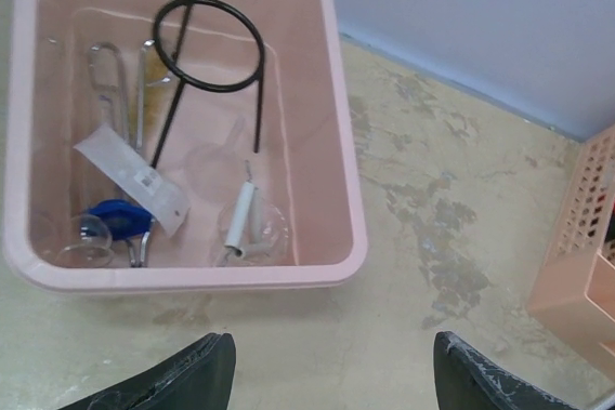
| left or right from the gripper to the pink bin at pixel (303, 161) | left |
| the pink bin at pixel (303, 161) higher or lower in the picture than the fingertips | higher |
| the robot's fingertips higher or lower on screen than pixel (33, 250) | lower |
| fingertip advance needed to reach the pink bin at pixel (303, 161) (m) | 0.268 |
